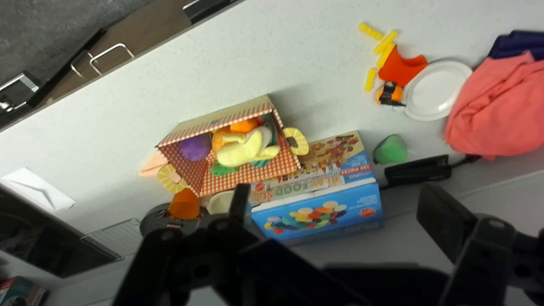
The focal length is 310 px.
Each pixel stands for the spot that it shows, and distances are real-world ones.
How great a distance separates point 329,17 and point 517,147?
0.54m

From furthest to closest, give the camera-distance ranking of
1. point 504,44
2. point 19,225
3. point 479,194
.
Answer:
point 19,225 > point 479,194 > point 504,44

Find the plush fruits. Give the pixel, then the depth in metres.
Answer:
(242,154), 0.610 metres

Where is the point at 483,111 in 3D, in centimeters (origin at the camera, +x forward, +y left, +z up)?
(69.0, -46.4, 9.2)

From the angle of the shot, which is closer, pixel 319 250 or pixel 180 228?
pixel 319 250

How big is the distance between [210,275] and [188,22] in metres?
0.72

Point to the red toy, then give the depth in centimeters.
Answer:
[397,70], 64.2 centimeters

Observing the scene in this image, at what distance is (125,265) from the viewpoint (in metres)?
1.16

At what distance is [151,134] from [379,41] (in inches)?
21.77

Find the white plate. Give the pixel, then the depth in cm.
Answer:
[440,91], 69.4 cm

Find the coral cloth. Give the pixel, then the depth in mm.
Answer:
(497, 110), 682 mm

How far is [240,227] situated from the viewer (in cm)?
11.6

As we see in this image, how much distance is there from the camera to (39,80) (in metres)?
1.03

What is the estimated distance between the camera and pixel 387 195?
0.88 m

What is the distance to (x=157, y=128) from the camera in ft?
2.43

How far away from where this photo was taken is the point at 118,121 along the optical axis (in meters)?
0.72

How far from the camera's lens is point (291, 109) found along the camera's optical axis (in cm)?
71.9

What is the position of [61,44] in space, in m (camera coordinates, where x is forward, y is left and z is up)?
(1.611, 1.094, 0.564)

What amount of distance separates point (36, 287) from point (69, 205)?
600mm

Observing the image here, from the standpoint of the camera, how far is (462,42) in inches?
24.66

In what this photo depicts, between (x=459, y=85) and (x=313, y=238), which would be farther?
(x=313, y=238)
